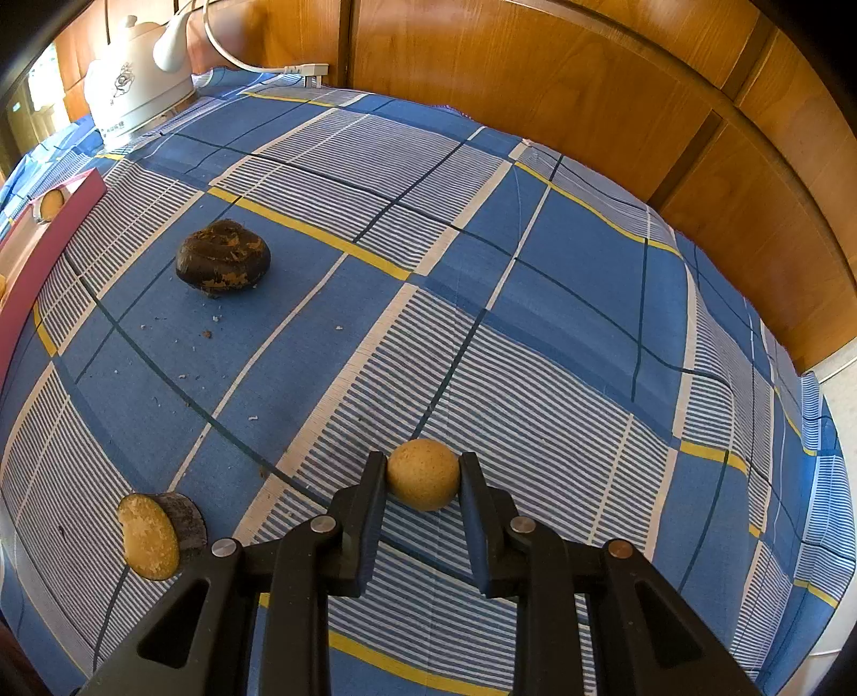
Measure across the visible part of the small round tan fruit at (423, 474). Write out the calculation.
Actual size ≈ 2.6 cm
Endpoints: (423, 439), (423, 511)
Size in pixels = 511 - 439 = 72 px
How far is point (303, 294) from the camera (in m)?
0.148
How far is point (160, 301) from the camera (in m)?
0.134
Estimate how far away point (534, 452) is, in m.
0.134
